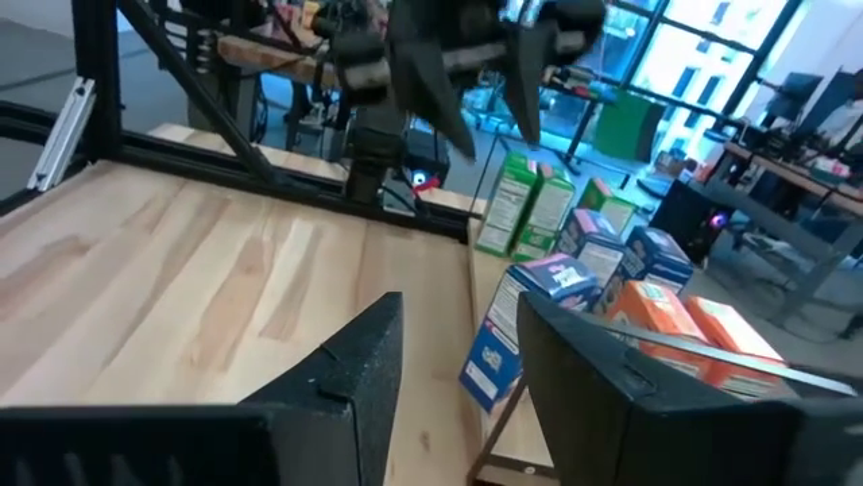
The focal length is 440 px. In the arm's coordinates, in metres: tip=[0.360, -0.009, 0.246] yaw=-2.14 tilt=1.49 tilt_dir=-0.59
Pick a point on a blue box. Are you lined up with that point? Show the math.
Blue box: at (506, 338)
Going straight down, the gripper lands: below the picture
Offset right in the picture: about 0.085 m
Offset up in the picture: about 0.177 m
Picture right, in the arm's axes = (cos(yaw), sin(yaw)) = (cos(-2.14), sin(-2.14)) = (-0.539, -0.842)
Picture up, in the arm's axes = (-sin(yaw), cos(yaw)) = (0.842, -0.539)
Move = offset right * picture right + offset up * picture up = 0.085 * (-0.539, -0.842) + 0.177 * (0.842, -0.539) = (0.103, -0.167) m
Goal = tip + move = (0.360, -0.009) + (0.103, -0.167) = (0.463, -0.176) m
Distance to move = sqrt(0.103^2 + (-0.167)^2) = 0.196 m
Lined up (within 0.02 m)? 0.196 >= 0.02, so no
